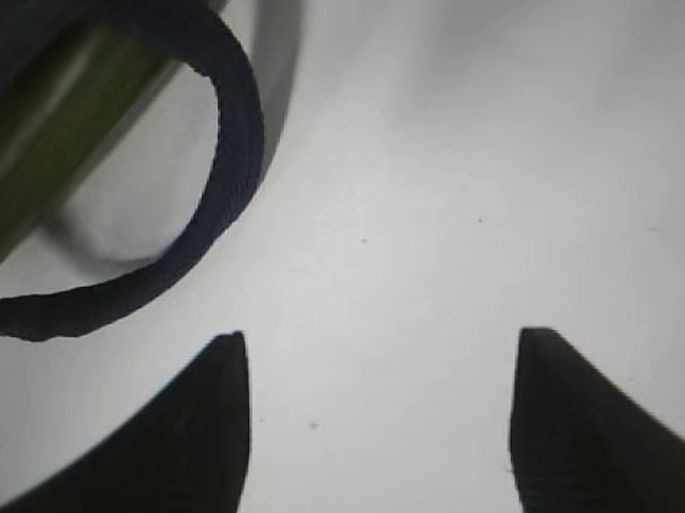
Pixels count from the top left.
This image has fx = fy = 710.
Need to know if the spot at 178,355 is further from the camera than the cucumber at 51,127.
Yes
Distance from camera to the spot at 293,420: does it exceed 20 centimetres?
Yes
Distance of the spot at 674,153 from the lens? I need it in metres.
0.201 metres
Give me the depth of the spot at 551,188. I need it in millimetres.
213 millimetres
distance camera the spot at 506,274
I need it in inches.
8.9 inches
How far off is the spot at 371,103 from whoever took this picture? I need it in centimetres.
21.5 centimetres
